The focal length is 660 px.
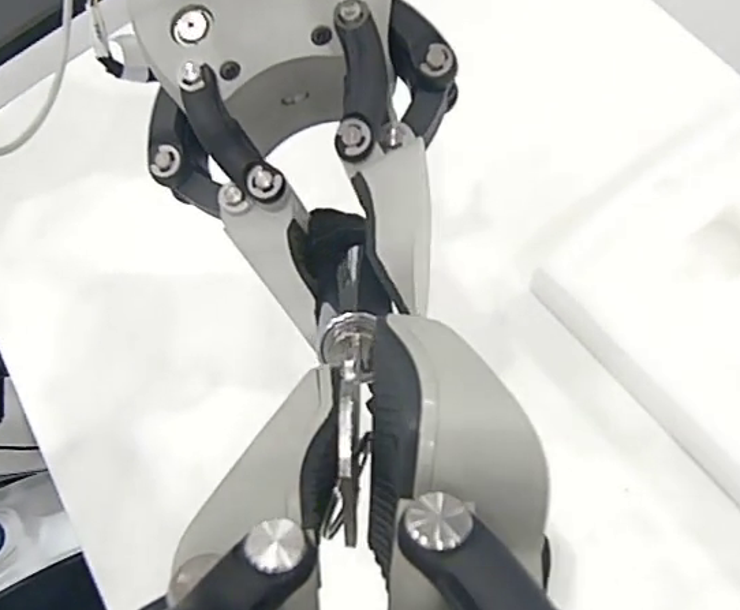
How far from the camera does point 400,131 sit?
0.18 meters

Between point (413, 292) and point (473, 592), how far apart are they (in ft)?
0.34

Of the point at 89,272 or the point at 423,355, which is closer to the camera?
the point at 423,355

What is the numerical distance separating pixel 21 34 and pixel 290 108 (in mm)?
967

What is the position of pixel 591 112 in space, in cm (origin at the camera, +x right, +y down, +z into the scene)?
(16.9, -14.9, 51.2)

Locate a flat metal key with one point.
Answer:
(350, 452)

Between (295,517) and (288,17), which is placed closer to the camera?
(295,517)

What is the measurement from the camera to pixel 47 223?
0.57 meters

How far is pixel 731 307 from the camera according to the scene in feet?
1.34

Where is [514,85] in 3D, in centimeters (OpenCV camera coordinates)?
(11.3, -17.7, 53.6)

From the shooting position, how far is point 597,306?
416mm

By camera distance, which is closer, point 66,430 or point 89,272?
point 66,430

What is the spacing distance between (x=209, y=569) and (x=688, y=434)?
0.37 metres

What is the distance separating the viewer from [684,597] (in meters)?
0.38

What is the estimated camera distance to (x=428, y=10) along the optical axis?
582 mm

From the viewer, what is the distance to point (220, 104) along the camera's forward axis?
184 millimetres

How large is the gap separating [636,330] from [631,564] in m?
0.15

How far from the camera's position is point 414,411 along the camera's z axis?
0.10 metres
